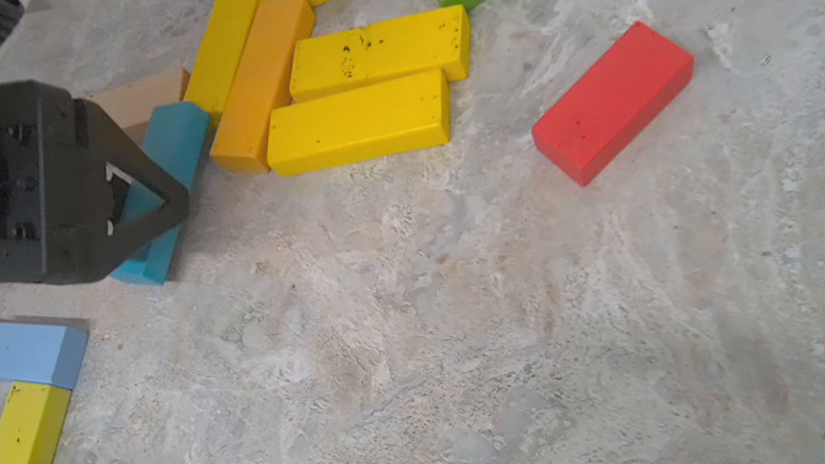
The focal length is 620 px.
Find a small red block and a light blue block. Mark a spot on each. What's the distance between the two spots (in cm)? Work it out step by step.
Small red block: at (641, 74), depth ≈ 24.9 cm
Light blue block: at (24, 353), depth ≈ 32.1 cm
Offset in the image plane ≈ 31.3 cm
Depth offset = 32.1 − 24.9 = 7.2 cm
Total distance = √(offset in the image plane² + depth offset²) = √(31.3² + 7.2²) = 32.1 cm
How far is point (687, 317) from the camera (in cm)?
22.9
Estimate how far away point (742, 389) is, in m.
0.21
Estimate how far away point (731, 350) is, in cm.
22.0
